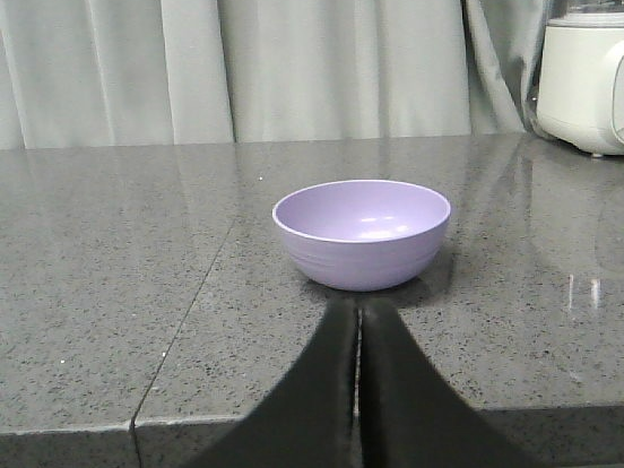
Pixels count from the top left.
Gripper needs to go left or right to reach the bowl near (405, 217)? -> For alignment with the bowl near (405, 217), the direction of travel is right.
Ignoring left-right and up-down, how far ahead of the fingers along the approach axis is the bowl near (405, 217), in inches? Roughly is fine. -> Along the tool axis, the bowl near (405, 217) sits beyond the tool tip by 13 inches.
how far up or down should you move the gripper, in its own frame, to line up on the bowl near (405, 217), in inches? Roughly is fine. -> In the gripper frame, the vertical correction needed to align with the bowl near (405, 217) is 4 inches down.
